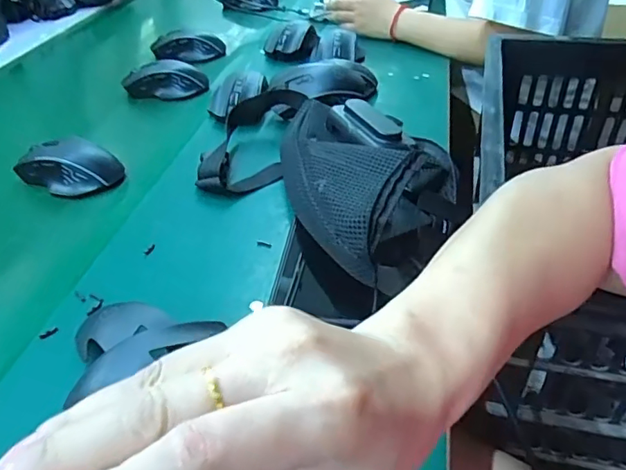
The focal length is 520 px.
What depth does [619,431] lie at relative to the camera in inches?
15.97

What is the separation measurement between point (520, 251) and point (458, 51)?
60.1 centimetres

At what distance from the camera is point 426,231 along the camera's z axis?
397 millimetres

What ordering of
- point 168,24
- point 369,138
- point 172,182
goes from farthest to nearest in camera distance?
point 168,24
point 172,182
point 369,138

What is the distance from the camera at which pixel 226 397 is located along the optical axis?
144mm

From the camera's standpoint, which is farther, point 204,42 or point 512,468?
point 204,42

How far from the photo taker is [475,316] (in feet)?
0.710

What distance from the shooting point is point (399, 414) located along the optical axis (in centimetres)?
16.0

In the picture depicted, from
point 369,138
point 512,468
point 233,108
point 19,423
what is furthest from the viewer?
point 233,108

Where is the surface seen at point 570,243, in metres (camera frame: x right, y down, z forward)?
(0.129, 0.004, 0.260)

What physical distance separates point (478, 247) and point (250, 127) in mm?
431

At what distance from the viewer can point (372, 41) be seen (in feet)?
2.791

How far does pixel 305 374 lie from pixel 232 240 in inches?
13.28

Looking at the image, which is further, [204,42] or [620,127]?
[204,42]

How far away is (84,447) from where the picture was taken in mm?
138

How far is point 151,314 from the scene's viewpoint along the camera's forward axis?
0.362m

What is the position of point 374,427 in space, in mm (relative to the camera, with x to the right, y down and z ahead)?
(17, 55, 147)

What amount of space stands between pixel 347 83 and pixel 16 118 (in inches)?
28.27

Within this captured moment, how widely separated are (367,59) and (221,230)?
0.435 m

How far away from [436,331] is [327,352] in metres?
0.072

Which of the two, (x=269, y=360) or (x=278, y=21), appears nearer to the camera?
(x=269, y=360)

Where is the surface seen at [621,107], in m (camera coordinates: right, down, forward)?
(0.396, -0.164, 0.667)

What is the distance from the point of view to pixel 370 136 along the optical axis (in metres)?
0.477
